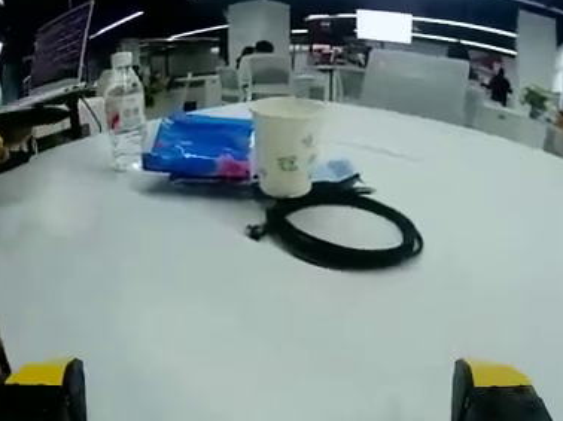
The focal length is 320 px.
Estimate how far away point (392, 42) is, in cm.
248.4
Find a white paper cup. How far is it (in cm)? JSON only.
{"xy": [288, 122], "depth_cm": 25.5}
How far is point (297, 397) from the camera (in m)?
0.14
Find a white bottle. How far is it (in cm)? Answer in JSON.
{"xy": [122, 92], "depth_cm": 38.9}
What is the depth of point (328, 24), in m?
3.17
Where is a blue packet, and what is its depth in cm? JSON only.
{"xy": [195, 145], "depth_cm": 36.0}
